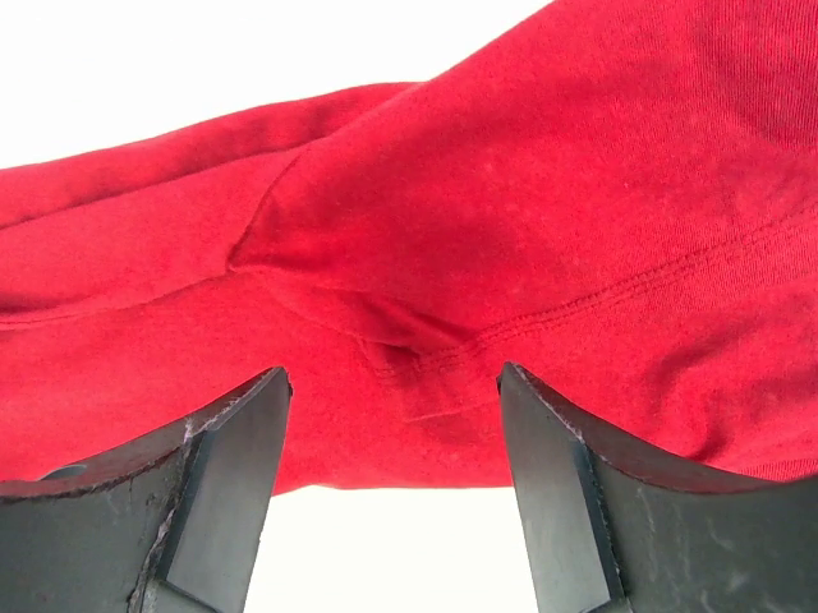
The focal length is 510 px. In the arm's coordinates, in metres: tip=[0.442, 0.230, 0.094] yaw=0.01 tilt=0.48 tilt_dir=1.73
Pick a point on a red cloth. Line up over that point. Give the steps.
Red cloth: at (583, 207)
Where the gripper would land: (407, 312)
Offset right in the image ≈ 0.061 m
Offset up in the image ≈ 0.041 m
Image right, in the arm's axes = (cos(yaw), sin(yaw)) = (cos(0.01), sin(0.01)) = (1.000, 0.010)
Image up, in the arm's axes = (-sin(yaw), cos(yaw)) = (-0.010, 1.000)
Move = offset right · image right + offset up · image up = 0.061 · (1.000, 0.010) + 0.041 · (-0.010, 1.000) = (0.061, 0.042) m
New position = tip + move = (0.442, 0.230) + (0.061, 0.042) = (0.503, 0.272) m
Length of the move = √(0.061² + 0.042²) = 0.074 m
Lined up to begin with (within 0.02 m)? 0.074 ≥ 0.02, so no
